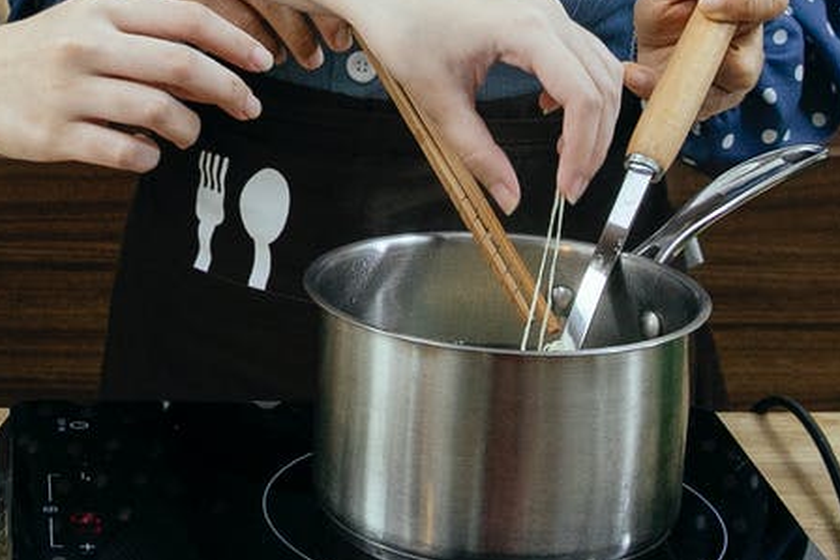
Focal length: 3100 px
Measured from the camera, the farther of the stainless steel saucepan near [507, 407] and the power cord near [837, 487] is the power cord.
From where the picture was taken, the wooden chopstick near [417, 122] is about 130.8 cm away.
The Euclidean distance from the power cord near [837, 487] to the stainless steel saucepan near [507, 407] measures 28.8 cm.
